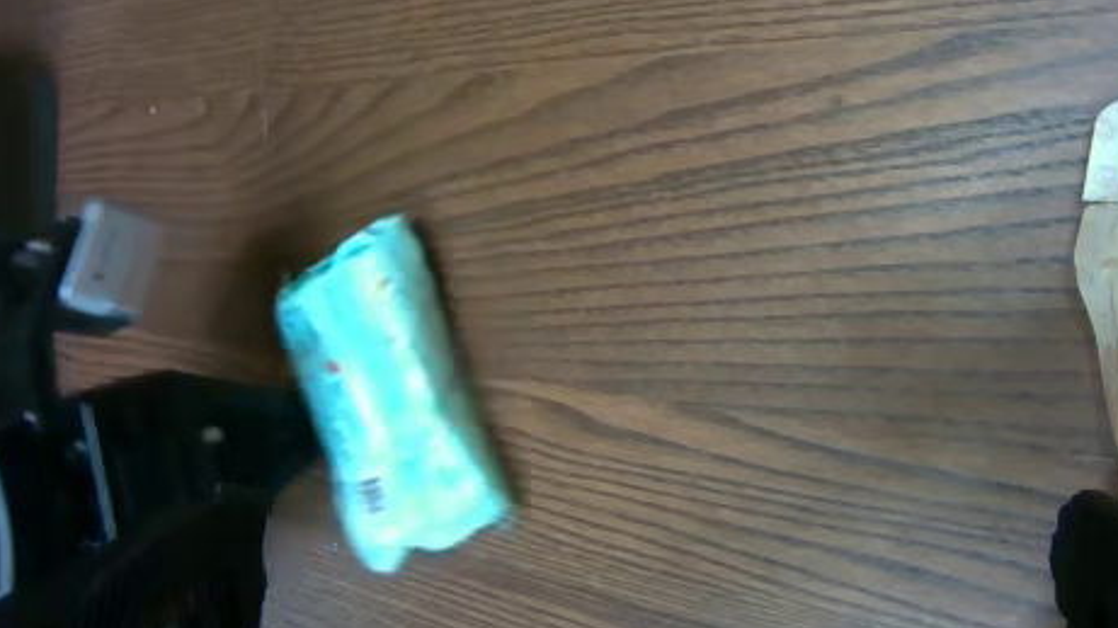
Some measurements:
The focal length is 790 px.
Lengthwise, the mint-green packet comes in at around 4.9 in.
